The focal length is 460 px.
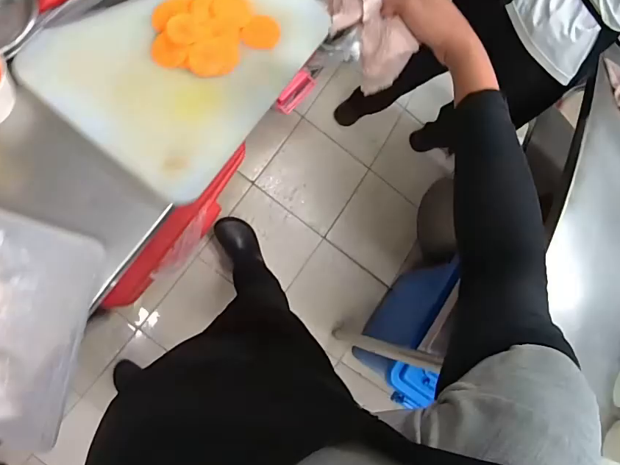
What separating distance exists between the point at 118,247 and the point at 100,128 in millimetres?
166

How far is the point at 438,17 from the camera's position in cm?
40.5

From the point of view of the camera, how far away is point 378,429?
0.806ft

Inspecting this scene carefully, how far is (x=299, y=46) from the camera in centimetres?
63.7

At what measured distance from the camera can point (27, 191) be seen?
536 millimetres

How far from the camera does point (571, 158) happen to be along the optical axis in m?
0.84

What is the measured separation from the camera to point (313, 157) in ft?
5.10

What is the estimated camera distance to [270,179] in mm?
1512

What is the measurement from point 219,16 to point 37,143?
0.32 m

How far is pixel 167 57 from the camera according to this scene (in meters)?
0.57

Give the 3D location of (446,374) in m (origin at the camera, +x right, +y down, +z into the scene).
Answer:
(0.098, 0.099, 0.297)

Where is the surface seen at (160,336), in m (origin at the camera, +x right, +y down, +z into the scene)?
(-0.465, 0.347, 1.388)

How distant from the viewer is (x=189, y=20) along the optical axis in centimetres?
58.2

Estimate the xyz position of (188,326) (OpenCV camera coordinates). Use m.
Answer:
(-0.379, 0.311, 1.408)

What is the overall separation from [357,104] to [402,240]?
501 millimetres
